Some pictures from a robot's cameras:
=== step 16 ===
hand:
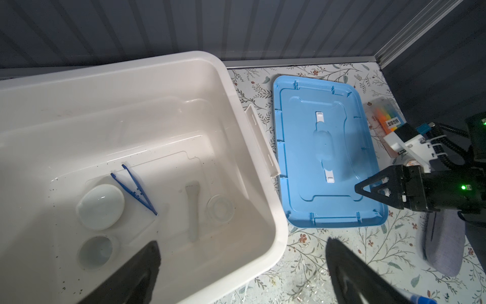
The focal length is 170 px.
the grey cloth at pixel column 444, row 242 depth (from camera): 35.0 cm
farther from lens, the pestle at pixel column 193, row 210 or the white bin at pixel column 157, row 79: The pestle
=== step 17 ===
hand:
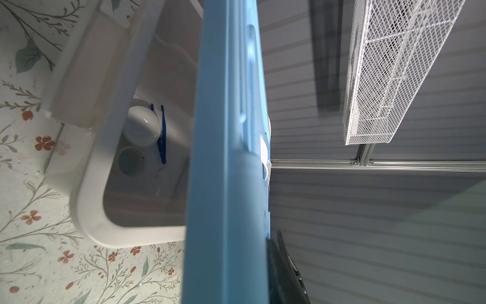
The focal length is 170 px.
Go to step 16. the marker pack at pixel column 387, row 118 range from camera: 45.0 cm
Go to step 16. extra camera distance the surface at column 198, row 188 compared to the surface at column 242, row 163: 11.1 cm
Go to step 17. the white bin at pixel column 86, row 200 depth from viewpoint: 10.2 cm
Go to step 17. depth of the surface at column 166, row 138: 34.9 cm
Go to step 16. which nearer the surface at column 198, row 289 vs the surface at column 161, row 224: The surface at column 198, row 289
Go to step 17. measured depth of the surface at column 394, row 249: 67.3 cm
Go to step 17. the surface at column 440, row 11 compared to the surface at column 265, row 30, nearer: The surface at column 440, row 11
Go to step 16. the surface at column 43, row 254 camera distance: 25.1 cm
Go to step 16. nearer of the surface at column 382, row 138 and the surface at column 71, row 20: The surface at column 71, row 20
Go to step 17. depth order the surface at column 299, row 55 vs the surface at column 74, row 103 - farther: The surface at column 299, row 55
